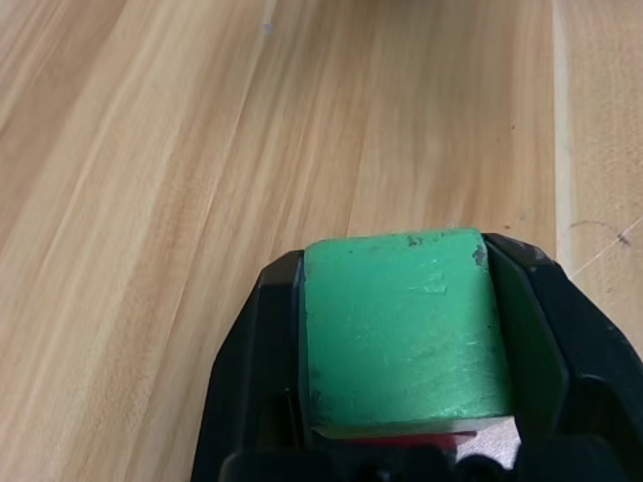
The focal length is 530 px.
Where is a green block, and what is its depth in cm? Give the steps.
Pixel: (401, 335)
Endpoints: (393, 234), (409, 433)
Size in pixels = sqrt((409 - 393)^2 + (433 - 234)^2) = 200 px
True size ≈ 4.6 cm
Distance = focal length * true size / size in pixels = 530 * 4.6 / 200 = 12.2 cm
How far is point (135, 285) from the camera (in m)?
0.203
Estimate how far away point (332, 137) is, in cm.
22.9
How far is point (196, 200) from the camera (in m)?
0.218
